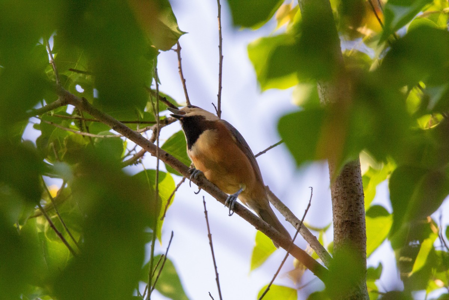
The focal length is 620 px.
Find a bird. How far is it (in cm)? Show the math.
Location: (226, 162)
Edges: (183, 108), (289, 239)
Apparent size = sqrt((289 - 183)^2 + (239 - 108)^2) = 169 px
True size: about 13.9 cm
Distance = focal length * true size / apparent size = 620 * 13.9 / 169 = 51.0 cm
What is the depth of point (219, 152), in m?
0.49
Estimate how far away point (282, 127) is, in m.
0.20
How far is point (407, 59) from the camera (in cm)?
20.5
